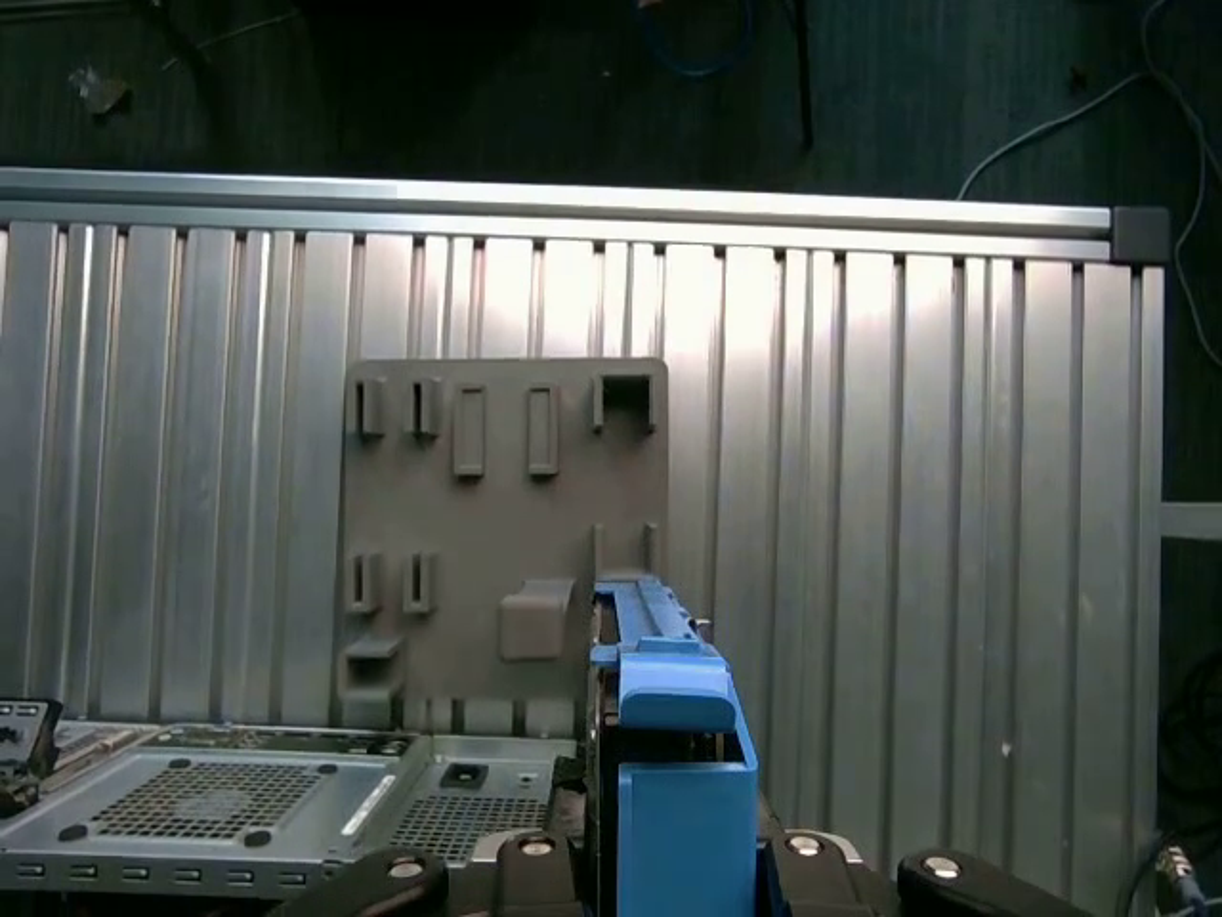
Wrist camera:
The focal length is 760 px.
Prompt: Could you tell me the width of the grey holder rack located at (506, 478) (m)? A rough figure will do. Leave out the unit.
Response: 0.21

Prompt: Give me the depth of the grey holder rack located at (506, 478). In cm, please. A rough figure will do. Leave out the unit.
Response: 48

